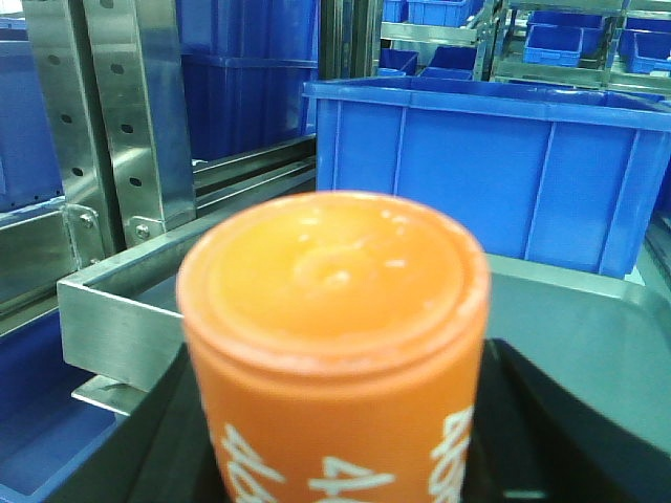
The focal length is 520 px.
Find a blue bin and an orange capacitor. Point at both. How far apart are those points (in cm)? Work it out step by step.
Blue bin: at (550, 173), depth ≈ 49.1 cm
Orange capacitor: at (333, 306), depth ≈ 7.2 cm
Difference in the image plane ≈ 21.4 cm
Depth difference = 49.1 - 7.2 = 41.9 cm
Total distance = sqrt(difference in the image plane^2 + depth difference^2) = sqrt(21.4^2 + 41.9^2) = 47.0 cm
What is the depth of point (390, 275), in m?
0.077
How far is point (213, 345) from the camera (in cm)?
6.8
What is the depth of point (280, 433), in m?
0.068
